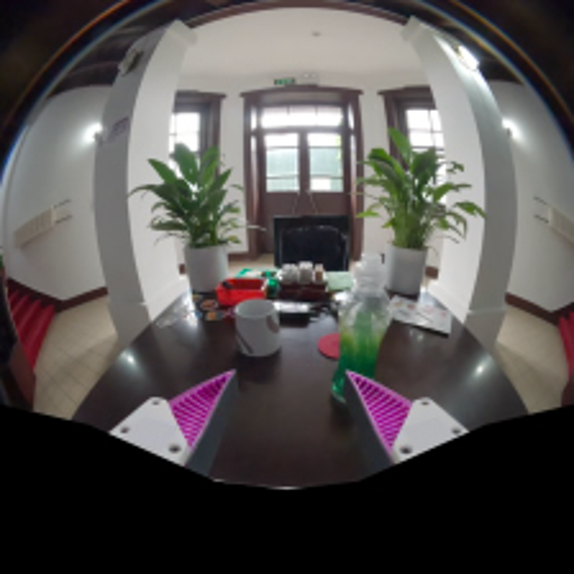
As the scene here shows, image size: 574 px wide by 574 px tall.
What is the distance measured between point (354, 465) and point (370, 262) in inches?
10.35

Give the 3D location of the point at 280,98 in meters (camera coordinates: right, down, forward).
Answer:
(-0.128, -3.048, 2.665)

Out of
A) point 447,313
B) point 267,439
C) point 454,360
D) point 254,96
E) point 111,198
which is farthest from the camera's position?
point 254,96

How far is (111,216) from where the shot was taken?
40.26 inches

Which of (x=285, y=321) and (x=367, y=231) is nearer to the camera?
(x=285, y=321)

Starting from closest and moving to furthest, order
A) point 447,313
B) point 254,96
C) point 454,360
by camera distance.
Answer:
1. point 454,360
2. point 447,313
3. point 254,96

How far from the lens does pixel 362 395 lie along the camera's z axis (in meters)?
0.108

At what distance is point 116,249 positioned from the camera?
110.5 cm

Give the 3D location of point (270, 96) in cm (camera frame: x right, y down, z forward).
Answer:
(-28.8, -301.8, 256.3)

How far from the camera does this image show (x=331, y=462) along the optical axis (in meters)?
0.217

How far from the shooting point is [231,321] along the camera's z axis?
0.569m

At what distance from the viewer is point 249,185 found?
320.6 cm

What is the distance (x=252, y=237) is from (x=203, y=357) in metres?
3.269

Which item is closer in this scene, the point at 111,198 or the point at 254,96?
the point at 111,198

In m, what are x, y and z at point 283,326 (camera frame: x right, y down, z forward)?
(-0.013, 0.100, 0.542)

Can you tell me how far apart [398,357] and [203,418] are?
425mm

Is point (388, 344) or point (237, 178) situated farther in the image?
point (237, 178)

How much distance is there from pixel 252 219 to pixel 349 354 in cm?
341.6

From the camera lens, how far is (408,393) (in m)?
0.313

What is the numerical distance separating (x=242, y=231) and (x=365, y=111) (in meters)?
2.859

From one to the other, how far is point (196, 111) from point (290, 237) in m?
3.395

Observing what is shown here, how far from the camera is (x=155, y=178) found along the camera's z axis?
3.899 ft

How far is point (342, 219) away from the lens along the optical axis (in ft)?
3.921
